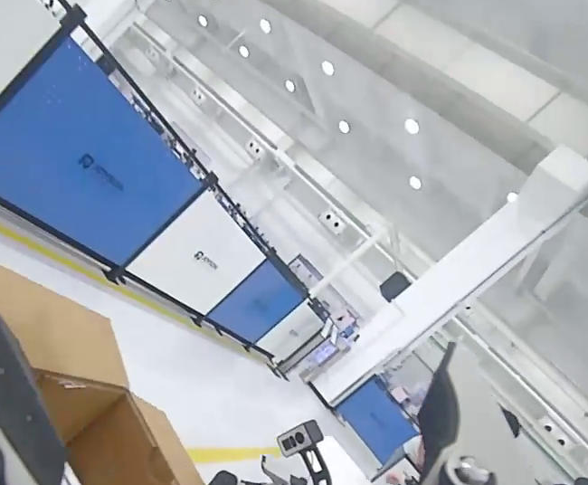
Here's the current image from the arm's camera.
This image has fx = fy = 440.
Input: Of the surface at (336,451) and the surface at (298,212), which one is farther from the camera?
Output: the surface at (298,212)
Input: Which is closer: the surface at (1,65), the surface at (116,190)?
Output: the surface at (1,65)
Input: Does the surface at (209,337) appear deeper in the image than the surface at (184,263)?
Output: yes
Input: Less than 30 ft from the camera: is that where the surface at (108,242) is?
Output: yes
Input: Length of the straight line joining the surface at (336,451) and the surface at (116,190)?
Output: approximately 7.3 ft
